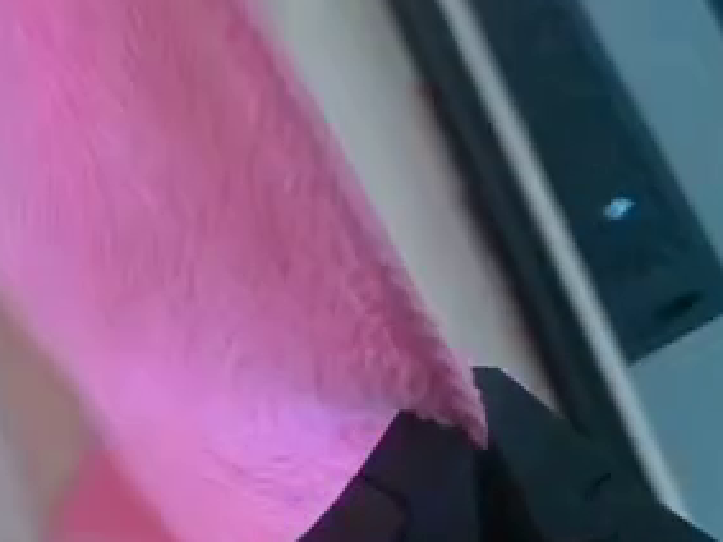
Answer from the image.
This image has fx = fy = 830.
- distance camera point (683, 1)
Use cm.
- The camera is 178.3 cm from point (683, 1).
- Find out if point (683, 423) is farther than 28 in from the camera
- yes
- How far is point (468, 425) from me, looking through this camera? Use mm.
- 87 mm from the camera.
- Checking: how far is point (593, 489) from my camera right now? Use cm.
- Roughly 7.2 cm.
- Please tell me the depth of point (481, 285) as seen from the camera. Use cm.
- Estimated at 39.3 cm.
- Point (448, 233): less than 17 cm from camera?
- no
